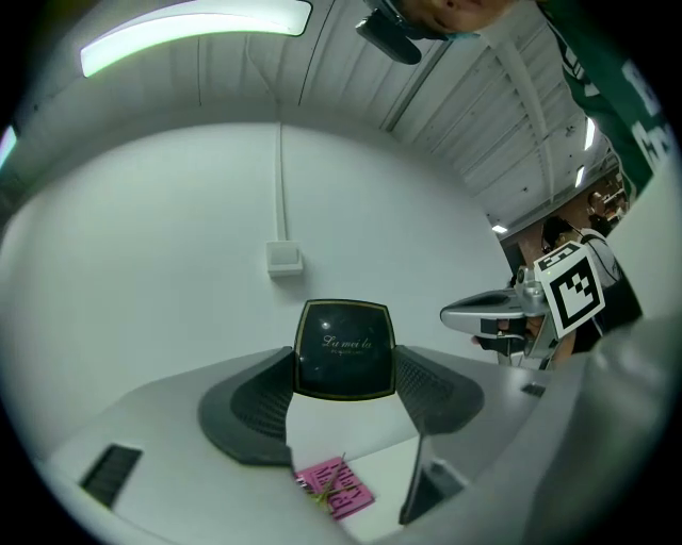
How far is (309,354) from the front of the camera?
0.093 meters

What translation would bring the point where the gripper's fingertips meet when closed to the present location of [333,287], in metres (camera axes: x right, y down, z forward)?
(-0.031, -0.009, 0.330)

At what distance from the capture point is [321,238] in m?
0.481

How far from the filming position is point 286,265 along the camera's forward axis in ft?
1.212

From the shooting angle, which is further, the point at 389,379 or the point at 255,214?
the point at 255,214

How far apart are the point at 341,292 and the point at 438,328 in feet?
1.318

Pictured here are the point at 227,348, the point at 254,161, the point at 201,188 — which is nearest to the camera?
the point at 227,348

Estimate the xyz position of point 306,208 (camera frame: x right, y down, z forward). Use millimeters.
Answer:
(-116, -212, 503)

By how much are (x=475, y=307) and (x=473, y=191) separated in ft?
10.040

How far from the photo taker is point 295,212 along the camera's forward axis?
1.584 feet

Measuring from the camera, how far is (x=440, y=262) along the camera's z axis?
0.666 metres

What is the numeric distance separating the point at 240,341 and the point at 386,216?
25.68 inches

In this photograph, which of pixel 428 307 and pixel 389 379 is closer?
pixel 389 379

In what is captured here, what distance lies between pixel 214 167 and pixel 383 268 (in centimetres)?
71.2

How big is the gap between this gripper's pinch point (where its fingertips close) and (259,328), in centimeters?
31.2

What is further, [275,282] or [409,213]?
[409,213]

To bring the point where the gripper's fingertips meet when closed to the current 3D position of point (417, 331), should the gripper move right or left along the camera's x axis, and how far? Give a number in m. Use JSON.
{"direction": "right", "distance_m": 0.245}

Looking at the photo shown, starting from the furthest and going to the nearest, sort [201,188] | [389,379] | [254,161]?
[254,161] > [201,188] > [389,379]

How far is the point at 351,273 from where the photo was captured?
18.79 inches

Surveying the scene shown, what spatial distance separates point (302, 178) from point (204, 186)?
348 millimetres

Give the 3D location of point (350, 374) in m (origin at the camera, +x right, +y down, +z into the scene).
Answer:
(0.005, 0.063, 0.088)

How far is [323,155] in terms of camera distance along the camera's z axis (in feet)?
2.121

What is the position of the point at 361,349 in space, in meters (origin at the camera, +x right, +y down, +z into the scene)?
(0.013, 0.049, 0.095)

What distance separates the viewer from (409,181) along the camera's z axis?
0.848 meters

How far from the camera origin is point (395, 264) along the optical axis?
0.556 m

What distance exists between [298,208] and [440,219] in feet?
2.567

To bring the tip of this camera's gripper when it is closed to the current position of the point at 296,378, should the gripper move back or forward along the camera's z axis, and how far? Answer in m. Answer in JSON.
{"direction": "back", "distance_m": 0.022}
